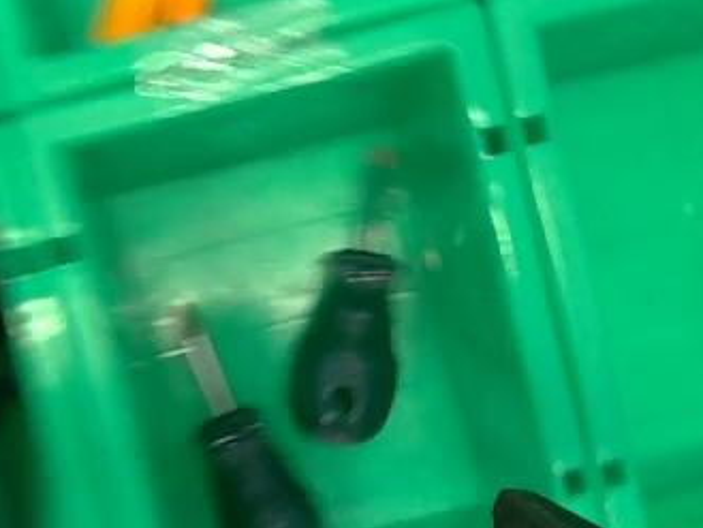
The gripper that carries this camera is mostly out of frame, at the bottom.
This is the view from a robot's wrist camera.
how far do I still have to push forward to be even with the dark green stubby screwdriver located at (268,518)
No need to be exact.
Around 3 in forward.
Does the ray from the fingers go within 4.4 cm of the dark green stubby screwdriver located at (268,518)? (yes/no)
No.
